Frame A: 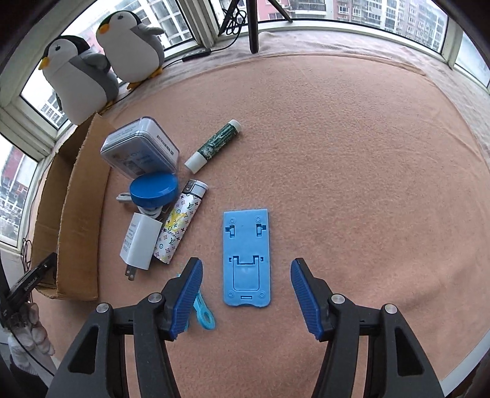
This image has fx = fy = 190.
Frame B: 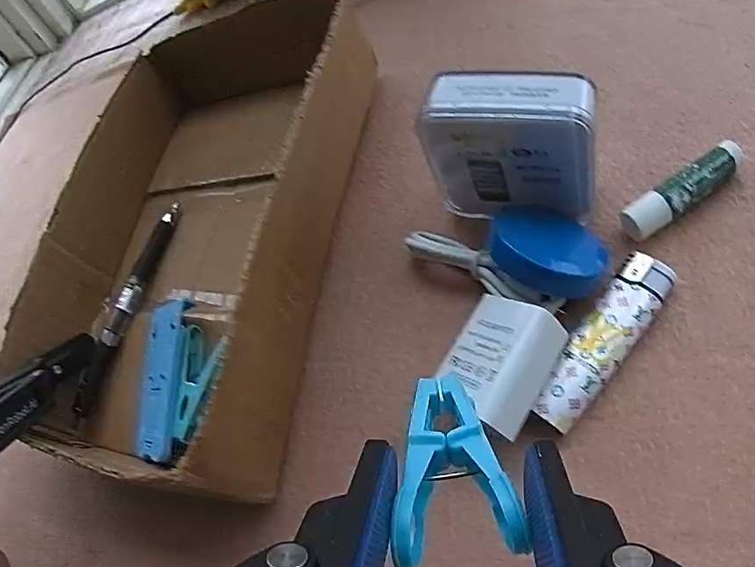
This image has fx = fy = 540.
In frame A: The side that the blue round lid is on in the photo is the left.
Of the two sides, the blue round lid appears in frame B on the right.
